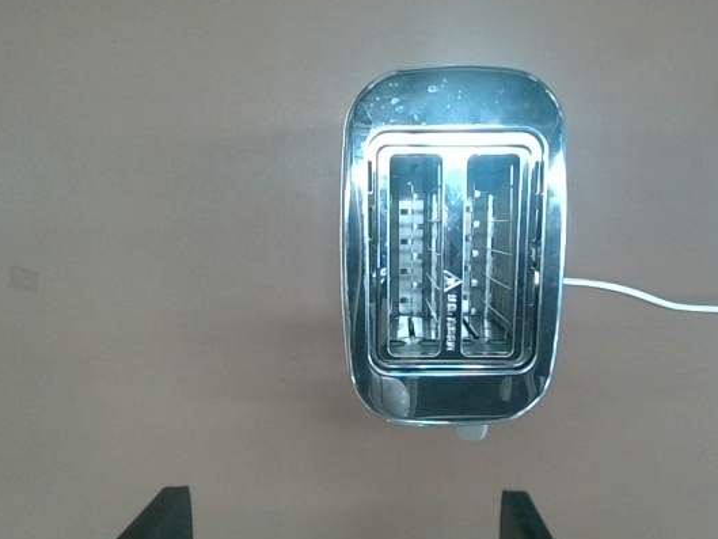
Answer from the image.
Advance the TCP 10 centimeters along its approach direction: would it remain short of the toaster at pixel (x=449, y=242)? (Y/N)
Y.
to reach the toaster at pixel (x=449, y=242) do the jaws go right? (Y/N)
Y.
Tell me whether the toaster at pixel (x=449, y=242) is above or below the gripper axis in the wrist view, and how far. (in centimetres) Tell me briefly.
Jog 8.4 centimeters up.
